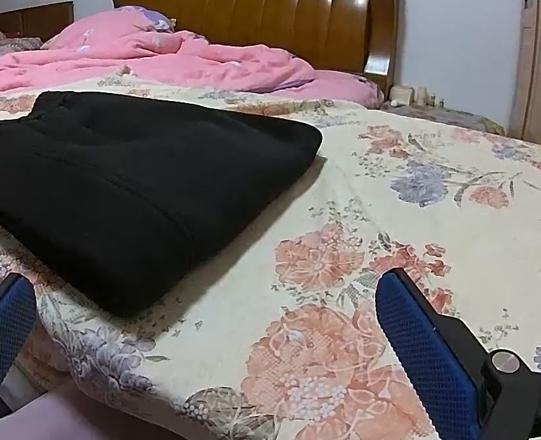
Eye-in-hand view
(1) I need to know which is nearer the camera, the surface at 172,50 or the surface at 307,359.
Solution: the surface at 307,359
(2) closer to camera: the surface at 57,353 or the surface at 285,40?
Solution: the surface at 57,353
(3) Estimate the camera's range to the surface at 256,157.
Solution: 35.4 cm
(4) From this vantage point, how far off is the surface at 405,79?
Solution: 188.2 cm
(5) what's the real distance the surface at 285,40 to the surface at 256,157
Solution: 172.2 cm
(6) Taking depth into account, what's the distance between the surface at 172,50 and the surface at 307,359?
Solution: 177.2 cm
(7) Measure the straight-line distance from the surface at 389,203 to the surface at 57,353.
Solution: 30.7 cm
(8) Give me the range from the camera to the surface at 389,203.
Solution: 37.8 cm
